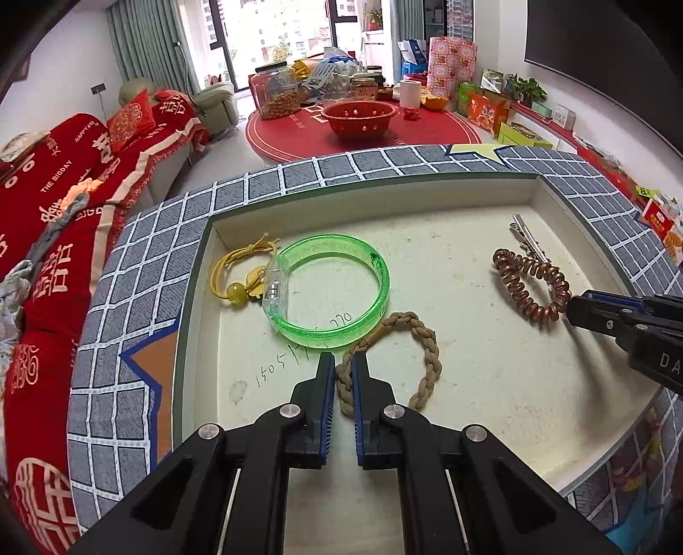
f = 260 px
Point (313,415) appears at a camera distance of eight centimetres.
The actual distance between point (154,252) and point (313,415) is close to twenty-four centimetres.
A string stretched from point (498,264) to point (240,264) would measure eighteen centimetres.
